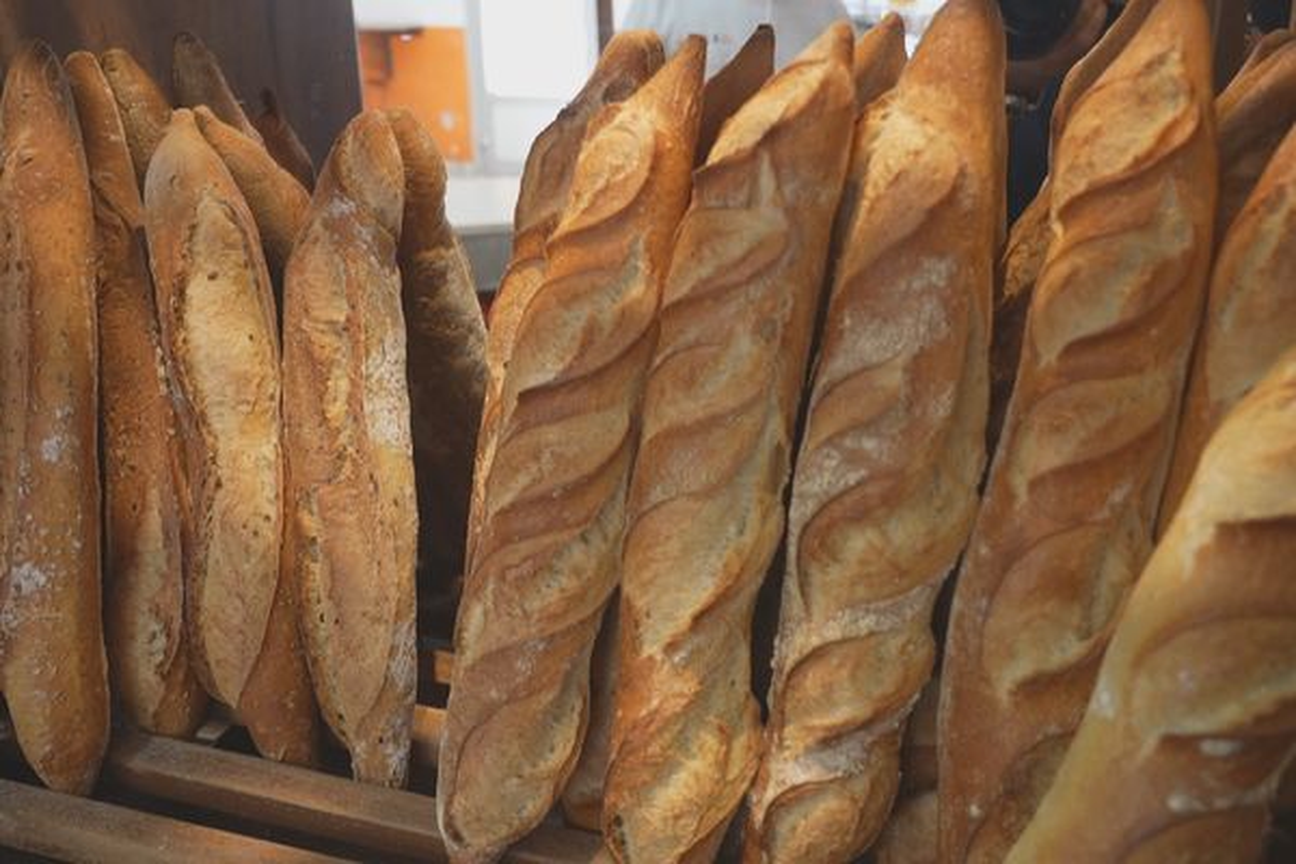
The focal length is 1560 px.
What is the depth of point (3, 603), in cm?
104.8
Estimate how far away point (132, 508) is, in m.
1.102
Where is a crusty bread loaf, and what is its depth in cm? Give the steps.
Pixel: (132, 441)
Endpoints: (93, 59), (165, 733)
Apparent size = √((165 - 93)² + (733 - 59)²) = 678 px
Actual size ≈ 48.0 cm
Distance from the camera = focal length · actual size / apparent size = 1560 · 48.0 / 678 = 110.4 cm
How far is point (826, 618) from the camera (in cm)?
90.7
